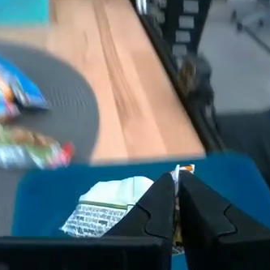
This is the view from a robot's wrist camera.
Looking through the camera, point 110,153 is about 298 millimetres away.
From the lens, point 80,26 is about 511 millimetres away.
In this image, the depth of point 165,219 is roughly 66 millimetres.
Between point 229,78 and point 225,174, the one that lies farther from the camera is point 229,78.
From the camera's viewpoint, the closer of point 228,185 and point 29,145 is point 228,185.
